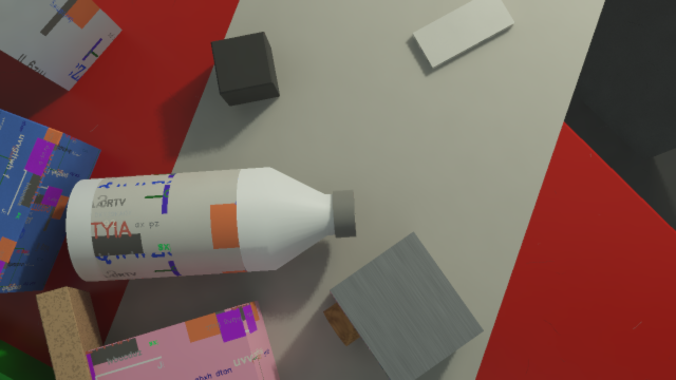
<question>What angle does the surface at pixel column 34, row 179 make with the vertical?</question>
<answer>About 89°.</answer>
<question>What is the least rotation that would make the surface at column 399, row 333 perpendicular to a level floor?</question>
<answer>About 90°.</answer>
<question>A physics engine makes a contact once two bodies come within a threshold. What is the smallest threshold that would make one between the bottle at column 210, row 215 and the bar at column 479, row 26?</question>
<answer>About 10.5 cm.</answer>
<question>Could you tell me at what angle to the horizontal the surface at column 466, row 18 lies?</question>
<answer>About 0°.</answer>
